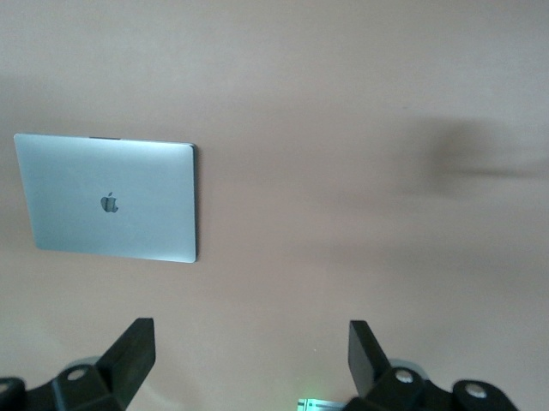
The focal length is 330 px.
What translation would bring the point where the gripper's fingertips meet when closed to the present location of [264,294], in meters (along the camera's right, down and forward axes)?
(-0.011, 0.103, 0.449)

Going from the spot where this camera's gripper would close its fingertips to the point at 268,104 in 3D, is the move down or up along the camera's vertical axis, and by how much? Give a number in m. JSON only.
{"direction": "up", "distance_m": 0.222}

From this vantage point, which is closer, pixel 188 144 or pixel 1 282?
pixel 188 144

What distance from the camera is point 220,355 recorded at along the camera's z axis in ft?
2.153

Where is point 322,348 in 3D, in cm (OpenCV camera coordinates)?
(8.9, 27.4, 63.6)

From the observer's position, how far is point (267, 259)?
0.594 m

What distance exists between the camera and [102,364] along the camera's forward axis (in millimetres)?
113

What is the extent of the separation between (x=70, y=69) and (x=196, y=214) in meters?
0.305

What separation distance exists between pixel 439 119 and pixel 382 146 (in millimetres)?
95

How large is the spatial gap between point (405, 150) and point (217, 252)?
362mm

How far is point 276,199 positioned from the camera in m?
0.562

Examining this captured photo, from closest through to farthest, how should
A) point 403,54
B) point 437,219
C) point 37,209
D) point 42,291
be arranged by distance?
1. point 403,54
2. point 437,219
3. point 37,209
4. point 42,291

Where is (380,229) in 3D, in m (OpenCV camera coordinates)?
(0.177, 0.039, 0.565)

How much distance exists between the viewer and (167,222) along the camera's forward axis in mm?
579

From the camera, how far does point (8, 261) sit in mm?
632

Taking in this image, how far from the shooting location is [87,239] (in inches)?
23.60

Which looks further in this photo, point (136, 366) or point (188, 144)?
point (188, 144)

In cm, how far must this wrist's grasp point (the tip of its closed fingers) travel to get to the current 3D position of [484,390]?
9.9

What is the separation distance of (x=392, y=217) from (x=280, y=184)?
0.642 ft

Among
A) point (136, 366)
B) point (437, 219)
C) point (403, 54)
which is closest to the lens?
point (136, 366)

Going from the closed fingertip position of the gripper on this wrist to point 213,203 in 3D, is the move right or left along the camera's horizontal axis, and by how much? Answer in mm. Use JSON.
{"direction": "left", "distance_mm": 98}

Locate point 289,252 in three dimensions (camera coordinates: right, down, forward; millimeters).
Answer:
(23, 80, 587)

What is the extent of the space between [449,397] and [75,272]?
0.688m

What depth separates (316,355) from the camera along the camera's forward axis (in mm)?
641

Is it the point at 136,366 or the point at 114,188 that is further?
the point at 114,188

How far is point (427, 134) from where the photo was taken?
518mm

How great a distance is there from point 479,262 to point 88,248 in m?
0.695
